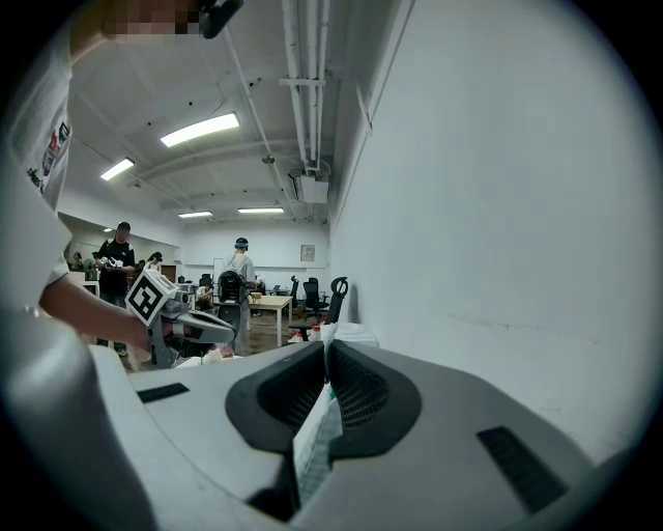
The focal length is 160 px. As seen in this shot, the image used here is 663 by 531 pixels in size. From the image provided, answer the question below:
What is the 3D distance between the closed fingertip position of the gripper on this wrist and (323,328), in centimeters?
93.0

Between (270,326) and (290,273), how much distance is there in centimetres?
194.0

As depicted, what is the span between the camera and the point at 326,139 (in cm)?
229.0

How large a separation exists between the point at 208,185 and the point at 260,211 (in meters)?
1.561

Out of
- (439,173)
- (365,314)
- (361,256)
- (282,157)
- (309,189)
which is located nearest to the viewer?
(439,173)

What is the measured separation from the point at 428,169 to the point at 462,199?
177mm

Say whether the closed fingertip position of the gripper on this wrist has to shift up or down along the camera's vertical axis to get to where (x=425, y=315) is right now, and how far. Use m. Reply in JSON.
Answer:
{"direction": "down", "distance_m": 0.106}

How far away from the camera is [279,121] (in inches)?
78.86

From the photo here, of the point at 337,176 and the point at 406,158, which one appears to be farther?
the point at 337,176

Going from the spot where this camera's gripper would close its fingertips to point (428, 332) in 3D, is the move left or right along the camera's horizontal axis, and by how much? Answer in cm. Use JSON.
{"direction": "right", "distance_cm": 29.8}

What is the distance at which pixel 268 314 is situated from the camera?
4.338 meters

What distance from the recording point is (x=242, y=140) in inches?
84.13

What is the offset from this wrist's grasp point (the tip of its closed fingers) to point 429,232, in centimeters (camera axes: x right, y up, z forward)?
(30.1, 14.4, 30.6)

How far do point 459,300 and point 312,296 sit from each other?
4.201m

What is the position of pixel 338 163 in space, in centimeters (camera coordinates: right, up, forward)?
(14.3, 173.8, 243.6)

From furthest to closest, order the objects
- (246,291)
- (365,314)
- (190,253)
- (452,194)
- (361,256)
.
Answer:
(190,253), (246,291), (361,256), (365,314), (452,194)

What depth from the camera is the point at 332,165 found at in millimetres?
2805

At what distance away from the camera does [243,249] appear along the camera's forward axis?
2163 mm

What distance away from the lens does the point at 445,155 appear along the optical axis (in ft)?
0.998

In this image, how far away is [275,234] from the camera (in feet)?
16.494

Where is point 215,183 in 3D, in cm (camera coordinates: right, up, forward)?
(-287.2, 203.1, 316.6)

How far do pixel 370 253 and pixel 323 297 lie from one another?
12.856 ft

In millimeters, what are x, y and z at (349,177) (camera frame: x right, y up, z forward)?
(224, 978, 1644)

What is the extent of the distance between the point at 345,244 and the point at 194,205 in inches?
206.71

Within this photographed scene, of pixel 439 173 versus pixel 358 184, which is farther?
pixel 358 184

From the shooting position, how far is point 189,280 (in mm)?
4510

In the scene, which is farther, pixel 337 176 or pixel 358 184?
pixel 337 176
